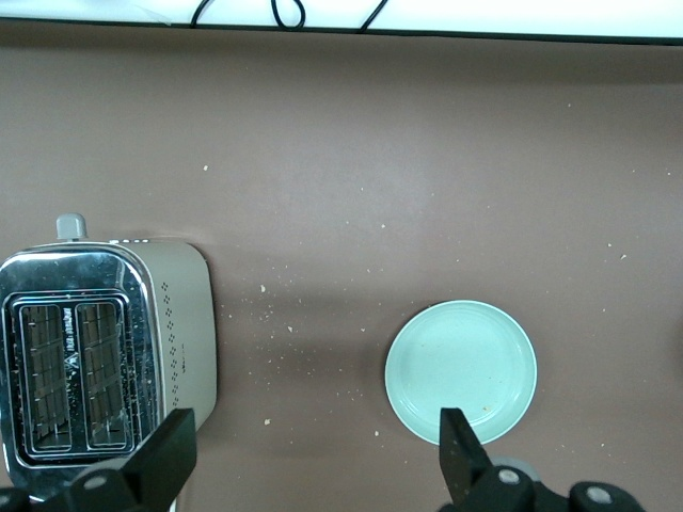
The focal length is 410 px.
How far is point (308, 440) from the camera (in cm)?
57.1
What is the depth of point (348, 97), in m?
0.54
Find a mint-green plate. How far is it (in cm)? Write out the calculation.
Pixel: (463, 356)
Endpoints: (385, 372), (536, 372)
Size in pixels = 536 - 385 = 151 px
Physical size ≈ 19.8 cm
Distance = focal length × physical size / size in pixels = 410 × 19.8 / 151 = 53.8 cm
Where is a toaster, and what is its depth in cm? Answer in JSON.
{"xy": [108, 347], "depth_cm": 40.8}
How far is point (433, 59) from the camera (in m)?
0.54
